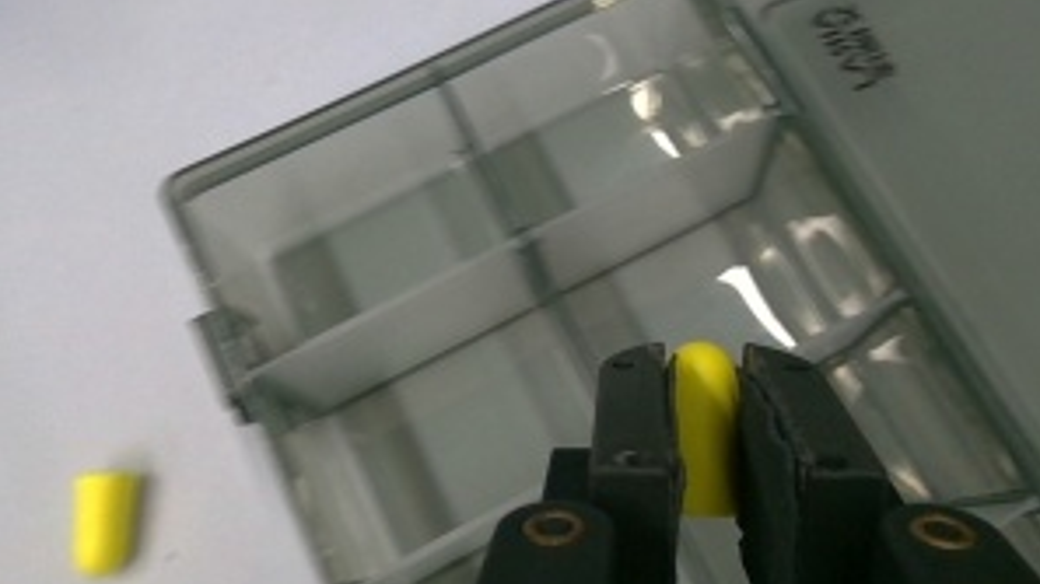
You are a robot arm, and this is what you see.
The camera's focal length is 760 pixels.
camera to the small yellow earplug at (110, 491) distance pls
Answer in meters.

Estimated at 0.179 m.

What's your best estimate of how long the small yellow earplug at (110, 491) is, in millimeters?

I'd guess 23 mm.

